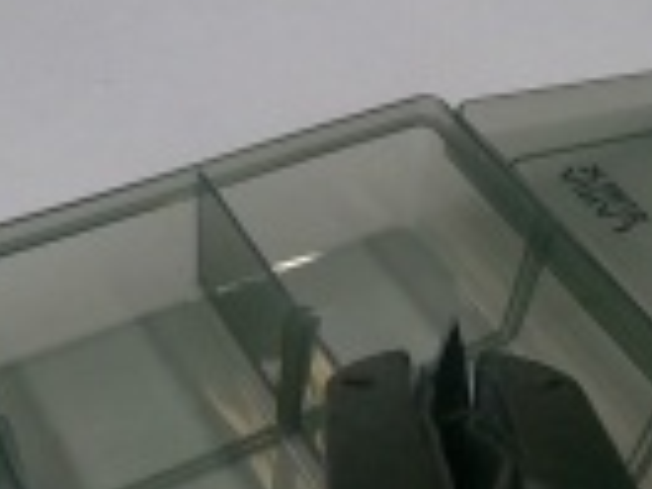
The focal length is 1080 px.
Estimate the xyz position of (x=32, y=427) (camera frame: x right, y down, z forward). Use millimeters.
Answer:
(-66, 41, 240)

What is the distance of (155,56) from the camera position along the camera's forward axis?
34.0 centimetres

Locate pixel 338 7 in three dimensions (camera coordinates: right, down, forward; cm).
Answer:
(0.4, -7.7, 36.8)

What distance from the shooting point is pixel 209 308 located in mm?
267

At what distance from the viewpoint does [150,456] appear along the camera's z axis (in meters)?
0.238

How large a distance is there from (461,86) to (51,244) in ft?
0.518

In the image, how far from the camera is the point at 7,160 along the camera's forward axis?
30.2 cm

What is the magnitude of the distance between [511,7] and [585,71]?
0.127 ft

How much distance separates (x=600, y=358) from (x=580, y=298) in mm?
14

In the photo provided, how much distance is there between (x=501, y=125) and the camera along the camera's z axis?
0.956 feet

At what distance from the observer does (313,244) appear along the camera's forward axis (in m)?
0.281

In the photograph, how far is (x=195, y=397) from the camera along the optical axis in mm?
249

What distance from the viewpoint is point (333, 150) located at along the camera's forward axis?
26.1 cm

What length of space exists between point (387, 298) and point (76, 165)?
9.5 cm

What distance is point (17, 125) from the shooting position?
31.2cm

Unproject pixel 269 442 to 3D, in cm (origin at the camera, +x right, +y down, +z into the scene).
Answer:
(-1.3, 4.5, 24.2)

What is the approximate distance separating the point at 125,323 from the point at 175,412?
0.095 ft
